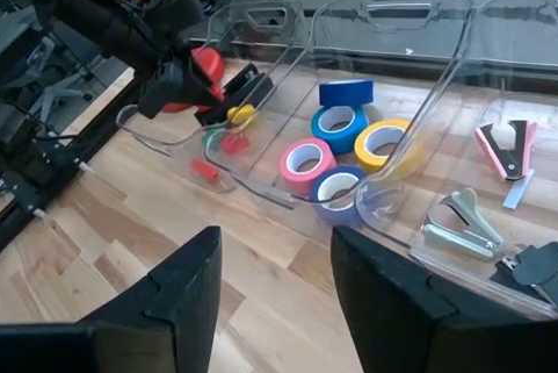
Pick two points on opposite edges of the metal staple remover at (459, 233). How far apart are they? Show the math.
Real span ≈ 4.5 cm
Opposite edges: (438, 247), (484, 218)
Span in pixels = √((484 - 438)² + (247 - 218)²) = 54 px
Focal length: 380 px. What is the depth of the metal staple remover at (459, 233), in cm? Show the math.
Distance from the camera = focal length · real span / span in pixels = 380 · 4.5 / 54 = 31.7 cm
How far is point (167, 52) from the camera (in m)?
0.416
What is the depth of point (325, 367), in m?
0.305
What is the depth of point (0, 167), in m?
0.611
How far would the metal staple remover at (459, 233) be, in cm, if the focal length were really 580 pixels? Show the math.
Distance from the camera = focal length · real span / span in pixels = 580 · 4.5 / 54 = 48.3 cm
